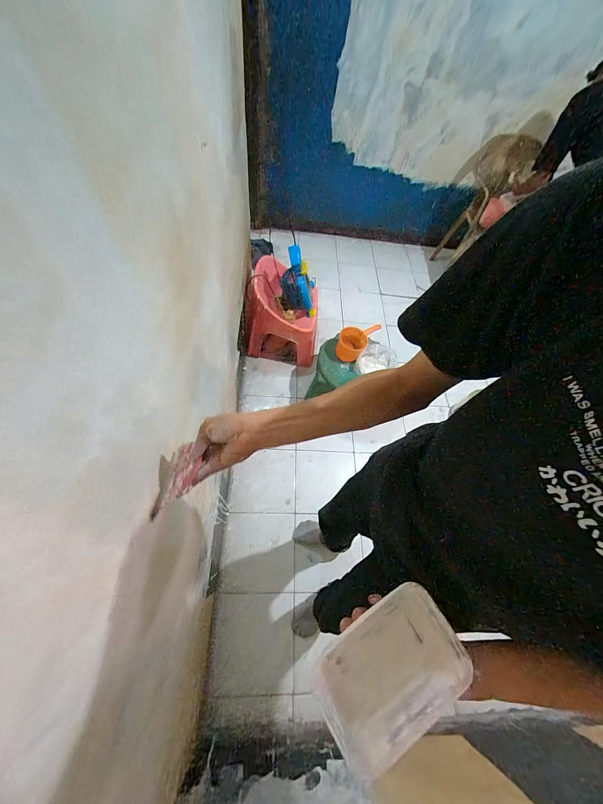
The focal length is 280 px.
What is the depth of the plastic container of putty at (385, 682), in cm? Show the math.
Edge pixels: (330, 733), (450, 625)
Physical size ≈ 19.7 cm
Size in the image = √((450 - 330)² + (733 - 625)²) = 161 px
Distance = focal length · physical size / size in the image = 280 · 19.7 / 161 = 34.3 cm
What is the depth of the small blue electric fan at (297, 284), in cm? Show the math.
Edge pixels: (295, 243), (296, 313)
Physical size ≈ 34.1 cm
Size in the image = √((296 - 295)² + (313 - 243)²) = 70 px
Distance = focal length · physical size / size in the image = 280 · 34.1 / 70 = 136.4 cm
